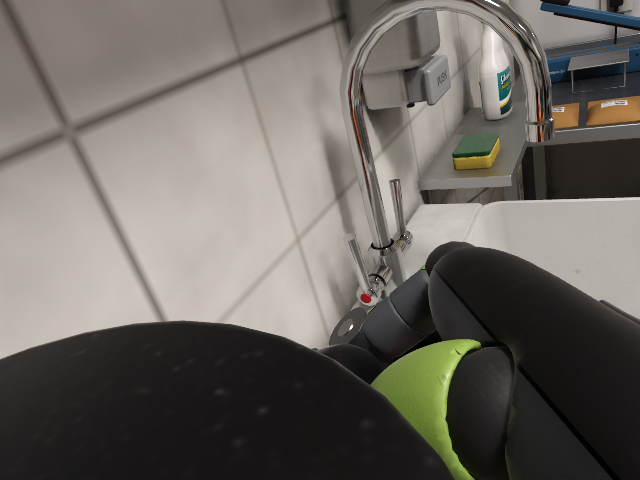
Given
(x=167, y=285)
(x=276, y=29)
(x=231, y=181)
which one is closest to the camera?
(x=167, y=285)

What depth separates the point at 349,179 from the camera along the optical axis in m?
0.660

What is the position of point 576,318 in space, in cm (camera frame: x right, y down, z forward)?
(4.3, 1.3, 8.2)

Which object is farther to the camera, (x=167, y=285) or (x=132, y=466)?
(x=167, y=285)

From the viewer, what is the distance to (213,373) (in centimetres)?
8.4

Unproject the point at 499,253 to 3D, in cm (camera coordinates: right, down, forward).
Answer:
(4.4, 0.3, 12.0)

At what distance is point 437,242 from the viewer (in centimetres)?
75.3

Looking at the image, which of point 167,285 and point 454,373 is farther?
point 167,285

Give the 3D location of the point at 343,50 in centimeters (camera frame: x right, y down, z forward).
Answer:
(3.1, -24.7, 64.1)

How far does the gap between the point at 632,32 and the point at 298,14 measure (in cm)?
143.4

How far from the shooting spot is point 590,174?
178.2 centimetres

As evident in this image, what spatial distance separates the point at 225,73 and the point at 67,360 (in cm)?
39.2

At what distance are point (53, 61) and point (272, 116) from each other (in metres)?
0.233

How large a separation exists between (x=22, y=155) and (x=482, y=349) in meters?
0.300

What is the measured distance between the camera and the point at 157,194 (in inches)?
15.08

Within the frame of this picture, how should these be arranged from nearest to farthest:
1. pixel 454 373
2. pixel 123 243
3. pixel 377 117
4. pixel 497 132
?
1. pixel 454 373
2. pixel 123 243
3. pixel 377 117
4. pixel 497 132

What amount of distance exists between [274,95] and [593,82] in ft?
4.029

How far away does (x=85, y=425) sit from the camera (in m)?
0.080

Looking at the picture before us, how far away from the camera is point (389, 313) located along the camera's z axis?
5.68 inches

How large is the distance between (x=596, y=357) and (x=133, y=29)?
382 mm

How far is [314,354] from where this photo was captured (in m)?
0.083

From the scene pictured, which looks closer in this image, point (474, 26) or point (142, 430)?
point (142, 430)

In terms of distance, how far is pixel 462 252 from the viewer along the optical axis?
126mm
